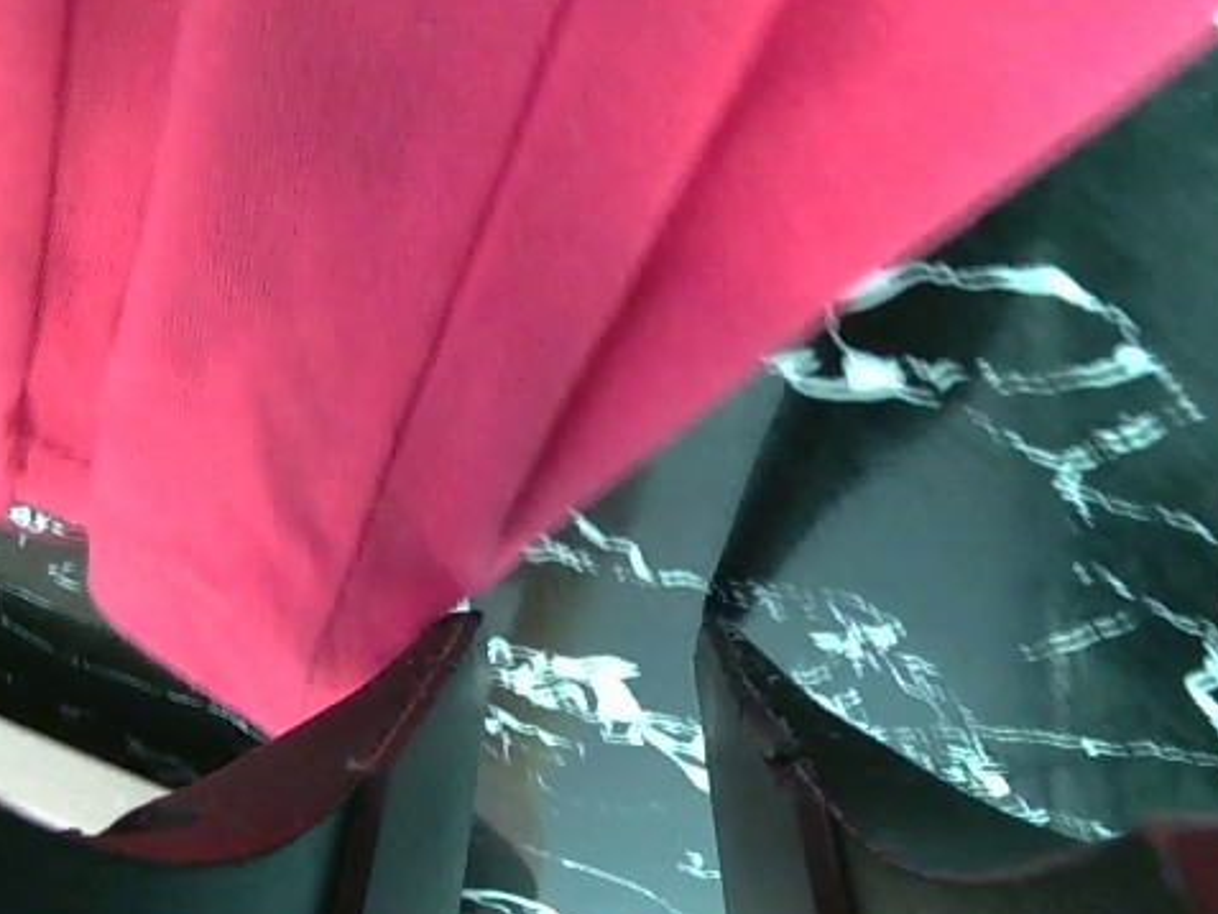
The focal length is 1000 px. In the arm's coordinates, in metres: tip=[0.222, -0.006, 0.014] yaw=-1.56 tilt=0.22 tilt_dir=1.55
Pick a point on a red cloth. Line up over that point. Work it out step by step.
Red cloth: at (279, 233)
Going straight down, the gripper lands at: (601, 604)
Gap right in the image ≈ -0.031 m
Gap up in the image ≈ 0.067 m
Image right, in the arm's axes = (cos(yaw), sin(yaw)) = (cos(-1.56), sin(-1.56)) = (0.011, -1.000)
Image up, in the arm's axes = (-sin(yaw), cos(yaw)) = (1.000, 0.011)
Move = gap right * image right + gap up * image up = -0.031 * (0.011, -1.000) + 0.067 * (1.000, 0.011) = (0.067, 0.032) m
New position = tip + move = (0.222, -0.006) + (0.067, 0.032) = (0.289, 0.026) m
Length of the move = sqrt(0.067^2 + 0.032^2) = 0.074 m
Lined up before the move (within 0.02 m)? 0.074 >= 0.02, so no
